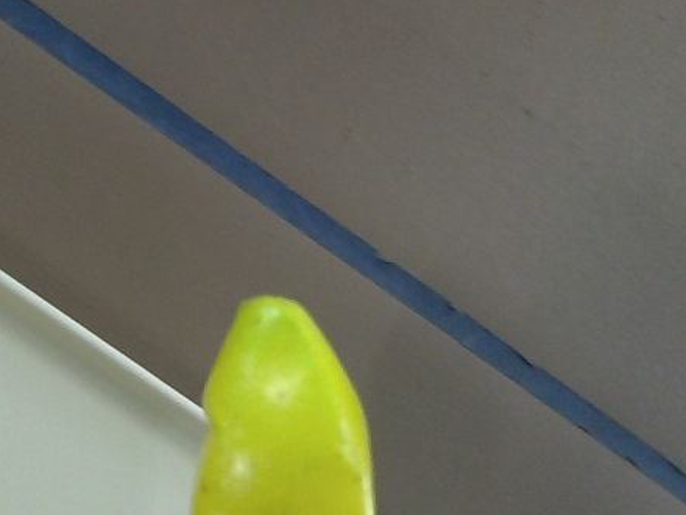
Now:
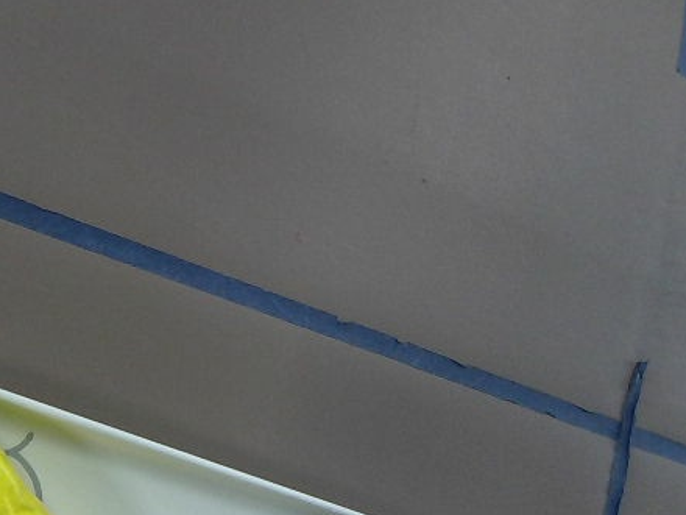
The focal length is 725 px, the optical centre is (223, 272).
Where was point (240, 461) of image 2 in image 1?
[136, 348]
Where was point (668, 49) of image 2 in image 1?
out of view
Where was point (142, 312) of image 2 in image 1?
[54, 119]
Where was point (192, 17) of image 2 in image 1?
out of view
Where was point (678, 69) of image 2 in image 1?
out of view
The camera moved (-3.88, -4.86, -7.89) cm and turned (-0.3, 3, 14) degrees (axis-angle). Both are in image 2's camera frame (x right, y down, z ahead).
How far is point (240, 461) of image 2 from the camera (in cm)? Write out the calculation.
In image 1: (136, 348)
Lens distortion: small
With the camera's turn undone = (136, 348) rotated by (0.3, -3, -14) degrees = (118, 368)
Parallax in x = 118 − 240 = -122 px
Pixels from centre = 118 − 223 = -105 px
Depth = (focal length × move right − pixels from centre × move ahead) / parallax = (725 × (-3.88) − (-105) × (-7.89)) / (-122) = (-2813 − 828.45) / (-122) = -3641.45 / (-122) = 29.8 cm
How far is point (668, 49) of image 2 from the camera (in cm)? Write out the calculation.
In image 1: out of view, so can't triangulate
Depth ≈ 40.7 cm
